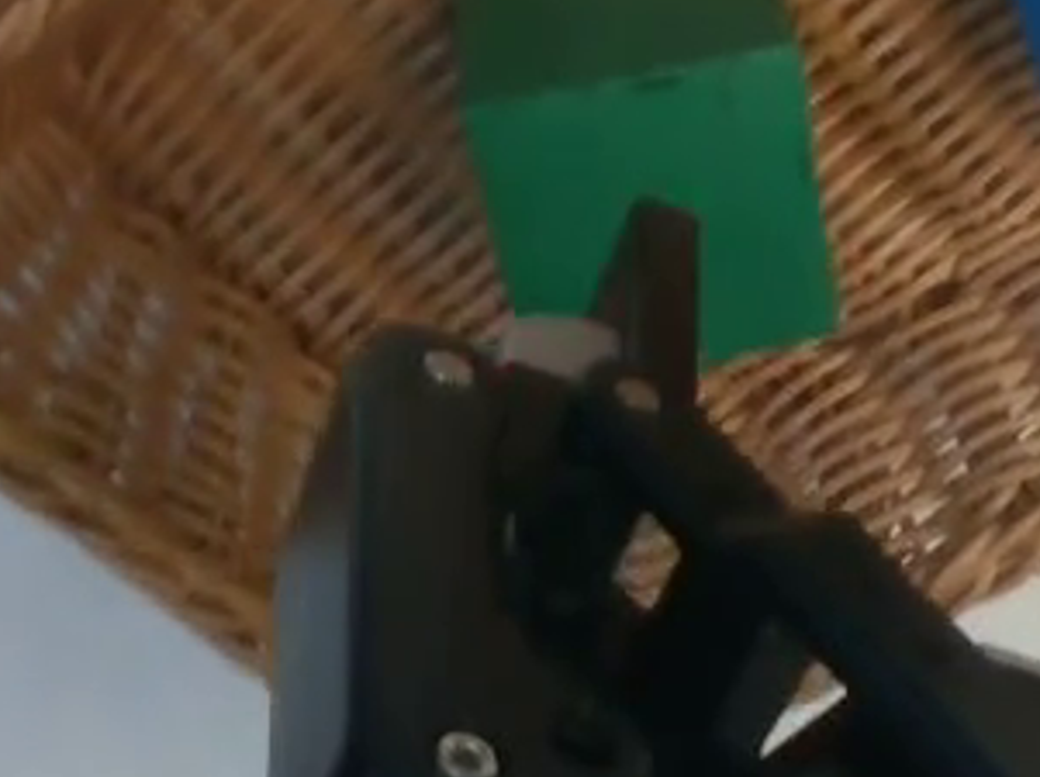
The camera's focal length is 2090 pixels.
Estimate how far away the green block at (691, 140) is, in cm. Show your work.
Real size ≈ 4.8 cm
Edge pixels: (480, 187), (811, 115)
Size in the image = √((811 − 480)² + (187 − 115)²) = 339 px
Distance from the camera = focal length × real size / size in the image = 2090 × 4.8 / 339 = 29.6 cm
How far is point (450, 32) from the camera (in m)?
0.341
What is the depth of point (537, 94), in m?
0.293
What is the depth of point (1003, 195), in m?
0.369
